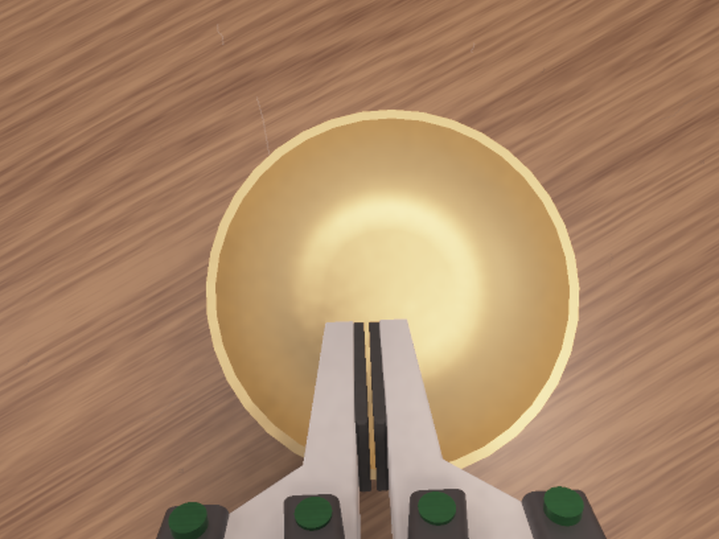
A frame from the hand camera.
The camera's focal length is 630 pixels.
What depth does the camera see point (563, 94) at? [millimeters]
~238 mm
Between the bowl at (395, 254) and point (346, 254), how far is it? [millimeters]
~18 mm
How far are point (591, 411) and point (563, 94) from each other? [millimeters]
~118 mm
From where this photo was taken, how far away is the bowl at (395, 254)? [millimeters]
~225 mm
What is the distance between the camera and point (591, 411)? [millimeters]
~221 mm
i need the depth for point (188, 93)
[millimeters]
~239 mm
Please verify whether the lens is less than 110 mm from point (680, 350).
no
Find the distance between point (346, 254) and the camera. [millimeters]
~226 mm
